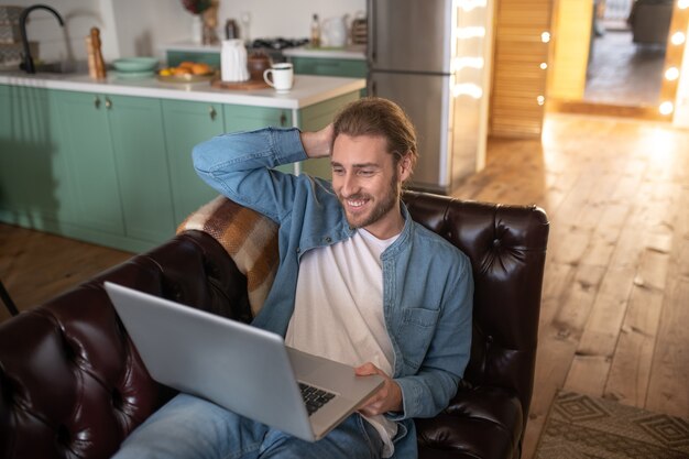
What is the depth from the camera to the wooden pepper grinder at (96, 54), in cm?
362.3
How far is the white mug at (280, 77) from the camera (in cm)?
318.2
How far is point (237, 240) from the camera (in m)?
1.754
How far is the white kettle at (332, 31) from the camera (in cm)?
514.8
